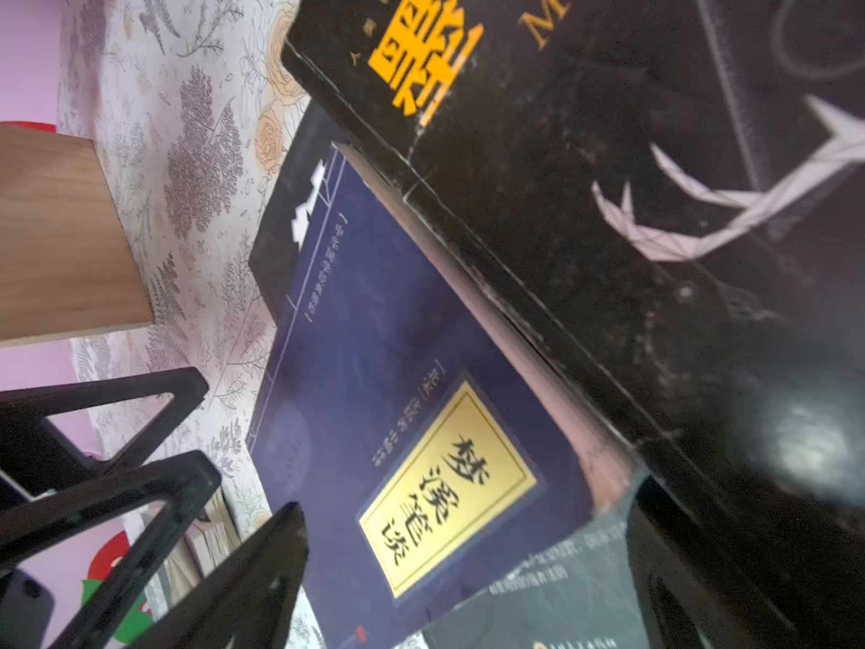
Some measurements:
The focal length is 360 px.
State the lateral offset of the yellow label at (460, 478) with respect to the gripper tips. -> left by 3 millimetres
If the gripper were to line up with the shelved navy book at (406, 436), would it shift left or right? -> left
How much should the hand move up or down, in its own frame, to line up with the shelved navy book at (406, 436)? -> up by 3 millimetres
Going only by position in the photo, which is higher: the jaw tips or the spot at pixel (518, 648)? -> the jaw tips
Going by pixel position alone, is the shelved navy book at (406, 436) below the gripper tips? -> no
